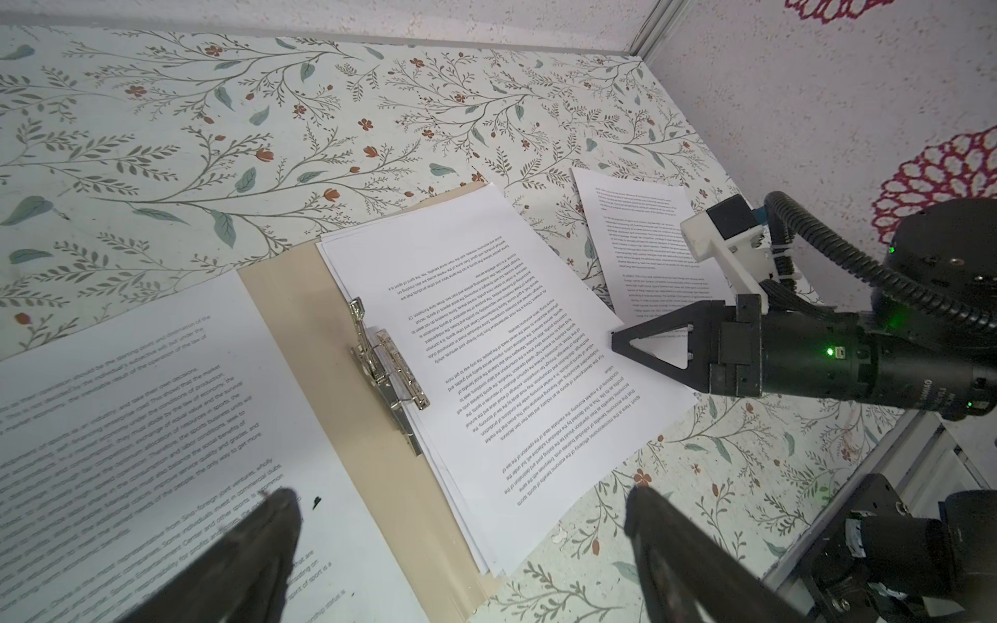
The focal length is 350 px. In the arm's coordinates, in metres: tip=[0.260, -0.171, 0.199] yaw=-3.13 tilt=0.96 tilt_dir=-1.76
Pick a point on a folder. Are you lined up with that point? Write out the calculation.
Folder: pixel (292, 302)
Where the gripper would land if lowered vertically: (391, 503)
Error right in the image ≈ -0.096 m
Error up in the image ≈ 0.142 m
Image right, in the arm's axes = (cos(yaw), sin(yaw)) = (cos(-3.13), sin(-3.13)) = (-1.000, -0.012)
Image up, in the arm's axes = (-sin(yaw), cos(yaw)) = (0.012, -1.000)
Move = error right × image right + error up × image up = -0.096 × (-1.000, -0.012) + 0.142 × (0.012, -1.000) = (0.098, -0.141) m
Target = tip + move = (0.260, -0.171) + (0.098, -0.141) = (0.358, -0.312) m
Length of the move = √(0.098² + (-0.141)²) = 0.172 m
Lined up (within 0.02 m)? 0.172 ≥ 0.02, so no
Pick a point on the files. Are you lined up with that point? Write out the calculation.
Files: pixel (485, 334)
Where the gripper would land if lowered vertically: (391, 503)
Error right in the image ≈ 0.077 m
Error up in the image ≈ 0.136 m
Image right, in the arm's axes = (cos(yaw), sin(yaw)) = (cos(-3.13), sin(-3.13)) = (-1.000, -0.012)
Image up, in the arm's axes = (-sin(yaw), cos(yaw)) = (0.012, -1.000)
Move = error right × image right + error up × image up = 0.077 × (-1.000, -0.012) + 0.136 × (0.012, -1.000) = (-0.075, -0.137) m
Target = tip + move = (0.260, -0.171) + (-0.075, -0.137) = (0.185, -0.308) m
Length of the move = √((-0.075)² + (-0.137)²) = 0.156 m
Lined up (within 0.02 m)? 0.156 ≥ 0.02, so no
